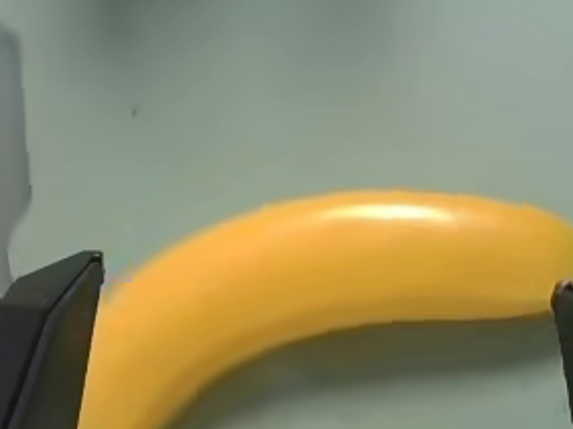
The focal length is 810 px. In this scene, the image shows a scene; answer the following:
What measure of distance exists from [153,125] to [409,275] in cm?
10.9

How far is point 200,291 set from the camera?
7.45 inches

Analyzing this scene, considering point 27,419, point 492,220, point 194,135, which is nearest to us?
point 27,419

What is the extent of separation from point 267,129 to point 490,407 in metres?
0.106

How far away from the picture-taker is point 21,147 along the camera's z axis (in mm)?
264

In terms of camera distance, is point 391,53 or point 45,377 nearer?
point 45,377

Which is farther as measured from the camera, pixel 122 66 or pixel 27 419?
pixel 122 66

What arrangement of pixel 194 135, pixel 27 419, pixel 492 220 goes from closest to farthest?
pixel 27 419
pixel 492 220
pixel 194 135

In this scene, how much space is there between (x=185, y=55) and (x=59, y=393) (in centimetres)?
17.7

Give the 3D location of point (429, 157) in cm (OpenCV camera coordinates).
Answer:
(4.0, -1.6, 23.1)

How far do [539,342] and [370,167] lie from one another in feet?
0.229

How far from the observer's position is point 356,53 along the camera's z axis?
250 millimetres

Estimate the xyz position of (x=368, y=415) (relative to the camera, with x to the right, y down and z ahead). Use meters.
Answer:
(0.020, 0.050, 0.199)

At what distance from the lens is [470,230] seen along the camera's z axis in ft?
0.598

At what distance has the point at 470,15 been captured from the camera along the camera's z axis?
0.244 meters

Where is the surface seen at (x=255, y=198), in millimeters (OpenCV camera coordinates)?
(-10, -5, 239)

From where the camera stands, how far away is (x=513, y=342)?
197mm

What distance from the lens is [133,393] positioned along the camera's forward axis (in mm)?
189

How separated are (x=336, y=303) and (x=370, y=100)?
0.080 metres

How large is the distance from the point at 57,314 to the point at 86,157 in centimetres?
16.0

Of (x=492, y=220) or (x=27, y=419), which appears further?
(x=492, y=220)

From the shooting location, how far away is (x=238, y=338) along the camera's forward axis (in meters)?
0.190

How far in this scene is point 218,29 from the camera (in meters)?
0.265
